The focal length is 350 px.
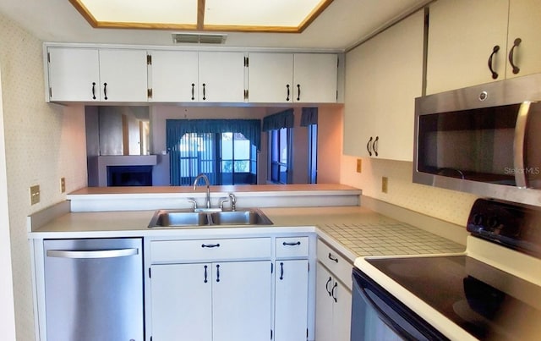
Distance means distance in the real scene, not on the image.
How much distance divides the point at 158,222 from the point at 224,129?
5.95m

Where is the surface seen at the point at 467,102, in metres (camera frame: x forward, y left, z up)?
(1.27, -0.71, 0.24)

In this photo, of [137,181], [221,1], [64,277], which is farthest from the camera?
[137,181]

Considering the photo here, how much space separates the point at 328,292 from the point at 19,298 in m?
1.70

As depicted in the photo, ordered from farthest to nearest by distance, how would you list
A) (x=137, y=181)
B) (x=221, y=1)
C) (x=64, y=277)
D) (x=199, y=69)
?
(x=137, y=181) > (x=199, y=69) > (x=64, y=277) > (x=221, y=1)

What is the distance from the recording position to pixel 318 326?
2229mm

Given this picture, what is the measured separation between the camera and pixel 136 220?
2.35 metres

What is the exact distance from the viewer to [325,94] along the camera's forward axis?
2584mm

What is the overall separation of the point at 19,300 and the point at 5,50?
52.6 inches

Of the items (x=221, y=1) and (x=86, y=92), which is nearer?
(x=221, y=1)

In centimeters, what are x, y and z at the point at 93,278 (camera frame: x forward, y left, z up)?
(207, 103, -63)

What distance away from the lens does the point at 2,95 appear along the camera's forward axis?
1.80 metres

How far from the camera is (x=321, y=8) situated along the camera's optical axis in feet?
5.72

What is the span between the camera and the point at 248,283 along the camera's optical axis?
2.23 meters

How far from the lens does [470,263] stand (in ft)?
4.90

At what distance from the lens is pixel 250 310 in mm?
2246

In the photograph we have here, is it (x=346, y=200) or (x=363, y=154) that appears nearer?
(x=363, y=154)

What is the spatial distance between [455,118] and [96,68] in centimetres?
217

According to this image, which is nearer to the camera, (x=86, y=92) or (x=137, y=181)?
(x=86, y=92)

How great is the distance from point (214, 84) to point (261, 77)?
338 millimetres

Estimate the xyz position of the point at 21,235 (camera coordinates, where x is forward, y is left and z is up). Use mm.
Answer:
(1963, 1379, -360)

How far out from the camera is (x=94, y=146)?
590cm

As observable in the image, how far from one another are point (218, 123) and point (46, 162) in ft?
19.6
